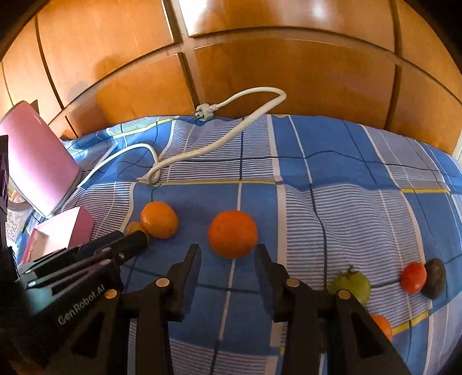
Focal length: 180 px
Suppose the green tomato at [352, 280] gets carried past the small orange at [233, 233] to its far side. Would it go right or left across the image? Left
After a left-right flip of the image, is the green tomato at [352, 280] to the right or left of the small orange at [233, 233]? Left
